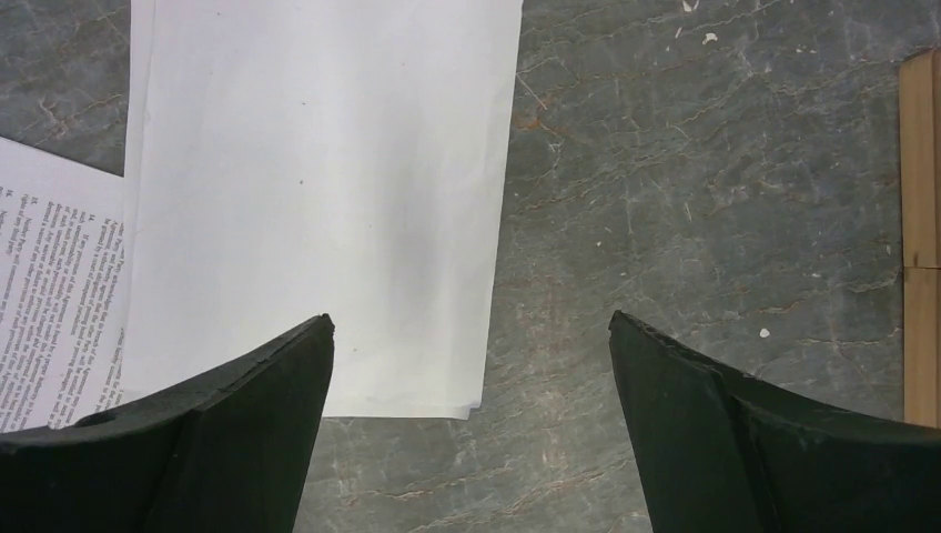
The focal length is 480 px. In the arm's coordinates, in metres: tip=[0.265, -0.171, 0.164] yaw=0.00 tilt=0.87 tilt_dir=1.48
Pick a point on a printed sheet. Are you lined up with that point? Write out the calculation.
Printed sheet: pixel (56, 300)
Going straight down, the gripper lands at: (447, 295)
Error right in the image ≈ -0.224 m
Error up in the image ≈ -0.002 m
Image right, in the arm's axes = (cos(yaw), sin(yaw)) = (cos(0.00), sin(0.00)) = (1.000, 0.000)
Image up, in the arm's axes = (-sin(yaw), cos(yaw)) = (0.000, 1.000)
Move = error right * image right + error up * image up = -0.224 * (1.000, 0.000) + (-0.002) * (0.000, 1.000) = (-0.224, -0.002) m
New position = tip + move = (0.265, -0.171) + (-0.224, -0.002) = (0.041, -0.173) m
Distance to move = sqrt((-0.224)^2 + (-0.002)^2) = 0.224 m
Lined up (within 0.02 m)? 0.224 >= 0.02, so no
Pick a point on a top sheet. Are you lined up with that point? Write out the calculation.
Top sheet: pixel (322, 200)
Going straight down, the gripper lands at: (447, 295)
Error right in the image ≈ -0.075 m
Error up in the image ≈ 0.057 m
Image right, in the arm's axes = (cos(yaw), sin(yaw)) = (cos(0.00), sin(0.00)) = (1.000, 0.000)
Image up, in the arm's axes = (-sin(yaw), cos(yaw)) = (0.000, 1.000)
Move = error right * image right + error up * image up = -0.075 * (1.000, 0.000) + 0.057 * (0.000, 1.000) = (-0.075, 0.057) m
New position = tip + move = (0.265, -0.171) + (-0.075, 0.057) = (0.190, -0.114) m
Distance to move = sqrt((-0.075)^2 + 0.057^2) = 0.094 m
Lined up (within 0.02 m)? 0.094 >= 0.02, so no
